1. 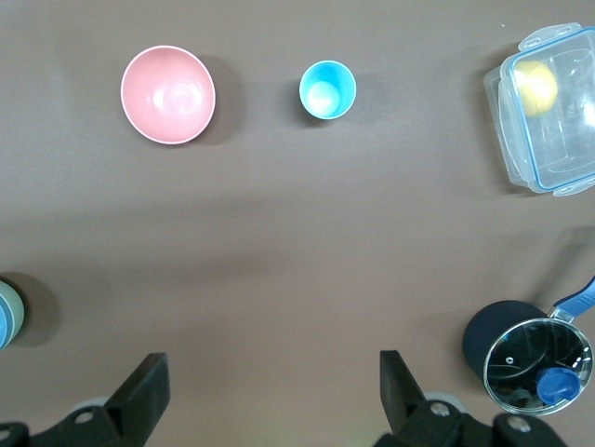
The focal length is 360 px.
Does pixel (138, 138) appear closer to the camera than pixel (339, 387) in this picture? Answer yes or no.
yes
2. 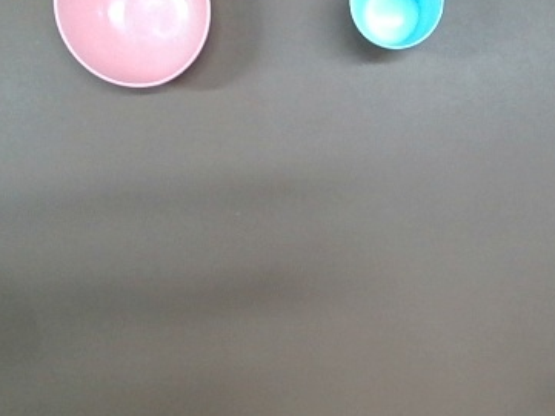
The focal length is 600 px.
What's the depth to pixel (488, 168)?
approximately 567 millimeters
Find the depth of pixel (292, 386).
approximately 633 millimeters
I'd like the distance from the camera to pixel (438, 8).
approximately 485 millimeters
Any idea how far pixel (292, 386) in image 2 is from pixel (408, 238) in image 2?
approximately 201 millimeters
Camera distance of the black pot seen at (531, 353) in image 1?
approximately 585 millimeters
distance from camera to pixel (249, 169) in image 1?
approximately 582 millimeters
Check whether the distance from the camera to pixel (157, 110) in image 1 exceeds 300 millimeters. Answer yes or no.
yes
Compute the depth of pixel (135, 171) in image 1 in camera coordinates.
approximately 581 millimeters
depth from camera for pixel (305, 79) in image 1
approximately 506 millimeters
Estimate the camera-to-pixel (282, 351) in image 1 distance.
approximately 645 millimeters
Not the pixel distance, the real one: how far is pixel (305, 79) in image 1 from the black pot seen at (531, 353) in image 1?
approximately 564 millimeters
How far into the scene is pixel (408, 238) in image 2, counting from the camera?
approximately 589 millimeters
